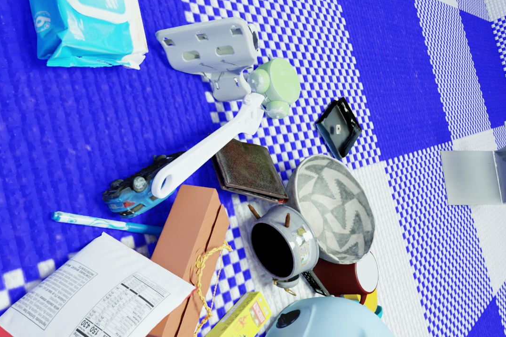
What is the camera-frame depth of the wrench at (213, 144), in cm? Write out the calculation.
Opposite edges: (152, 194), (264, 97)
Physical size across the view ≈ 18.8 cm
Size in pixels = √((264 − 152)² + (194 − 97)²) = 148 px
Focal length ≈ 440 px
Depth = focal length × physical size / size in pixels = 440 × 18.8 / 148 = 55.9 cm
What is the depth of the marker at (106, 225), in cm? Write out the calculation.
Opposite edges: (51, 215), (161, 232)
Physical size across the view ≈ 12.5 cm
Size in pixels = √((161 − 51)² + (232 − 215)²) = 111 px
Depth = focal length × physical size / size in pixels = 440 × 12.5 / 111 = 49.5 cm
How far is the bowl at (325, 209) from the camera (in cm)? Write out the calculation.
Opposite edges: (301, 161), (362, 258)
Physical size across the view ≈ 18.3 cm
Size in pixels = √((362 − 301)² + (258 − 161)²) = 115 px
Depth = focal length × physical size / size in pixels = 440 × 18.3 / 115 = 70.0 cm
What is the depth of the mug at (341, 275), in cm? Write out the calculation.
Opposite edges: (311, 271), (378, 271)
Physical size across the view ≈ 11.2 cm
Size in pixels = 378 − 311 = 67 px
Depth = focal length × physical size / size in pixels = 440 × 11.2 / 67 = 73.6 cm
